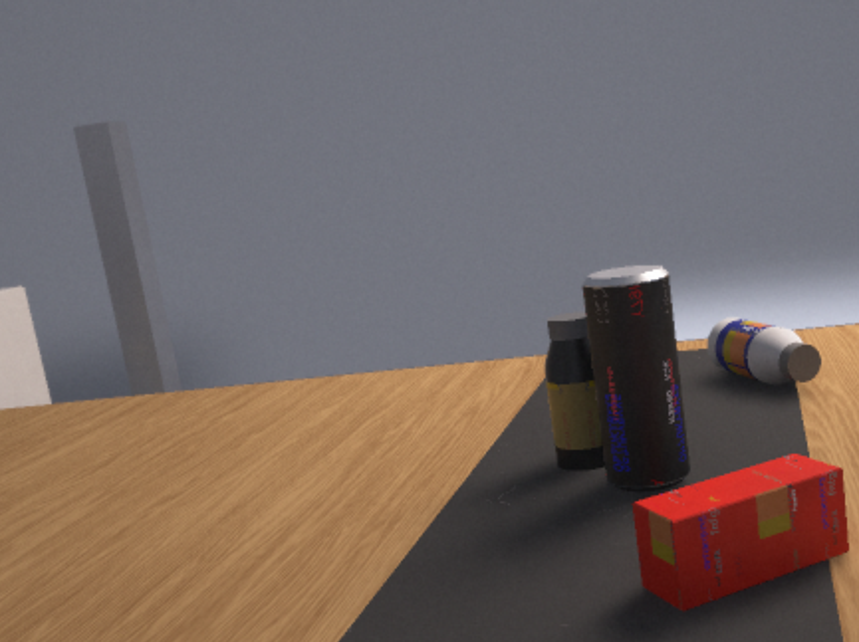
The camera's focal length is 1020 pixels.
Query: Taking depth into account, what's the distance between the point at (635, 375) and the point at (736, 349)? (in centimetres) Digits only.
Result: 26.2
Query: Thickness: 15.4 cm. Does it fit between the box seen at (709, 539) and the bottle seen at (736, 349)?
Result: Yes
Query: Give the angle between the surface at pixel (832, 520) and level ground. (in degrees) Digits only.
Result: 90
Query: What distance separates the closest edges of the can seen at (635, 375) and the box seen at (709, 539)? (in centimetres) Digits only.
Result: 10.7
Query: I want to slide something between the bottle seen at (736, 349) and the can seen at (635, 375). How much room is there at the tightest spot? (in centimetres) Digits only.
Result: 17.3
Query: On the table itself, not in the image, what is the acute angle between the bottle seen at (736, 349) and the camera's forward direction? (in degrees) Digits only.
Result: 12
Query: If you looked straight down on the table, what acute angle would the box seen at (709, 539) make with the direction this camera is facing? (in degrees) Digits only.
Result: 71
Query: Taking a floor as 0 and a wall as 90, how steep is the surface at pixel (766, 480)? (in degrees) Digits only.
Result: 1
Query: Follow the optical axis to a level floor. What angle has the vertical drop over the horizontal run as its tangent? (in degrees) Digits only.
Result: 9
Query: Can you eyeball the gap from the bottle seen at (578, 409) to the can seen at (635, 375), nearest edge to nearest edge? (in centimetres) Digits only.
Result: 1.8
